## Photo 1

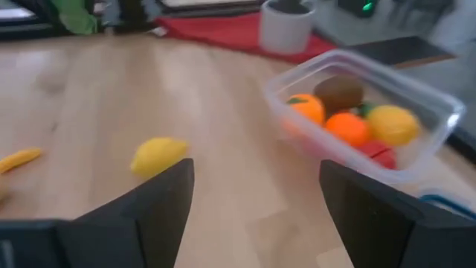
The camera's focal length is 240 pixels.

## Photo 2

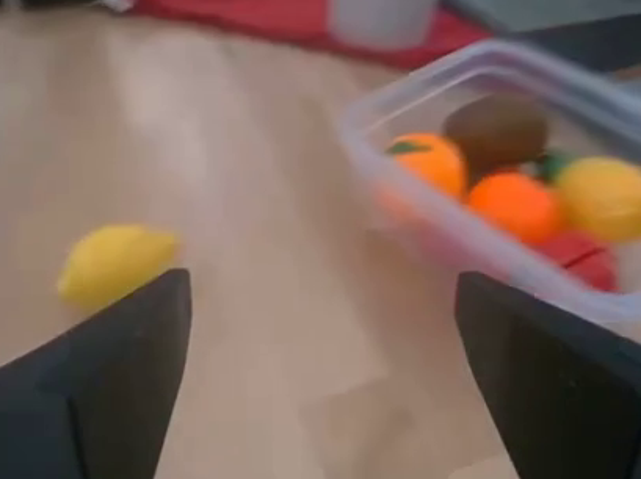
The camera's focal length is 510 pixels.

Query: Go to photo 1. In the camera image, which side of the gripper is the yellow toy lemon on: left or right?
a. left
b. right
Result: a
